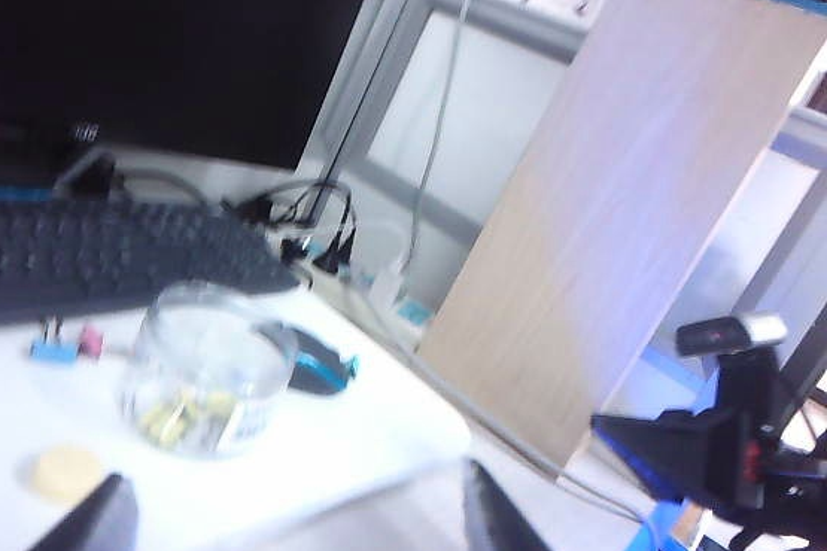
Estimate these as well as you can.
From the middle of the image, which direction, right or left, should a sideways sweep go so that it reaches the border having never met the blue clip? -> Right.
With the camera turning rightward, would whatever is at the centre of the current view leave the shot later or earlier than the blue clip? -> Later.
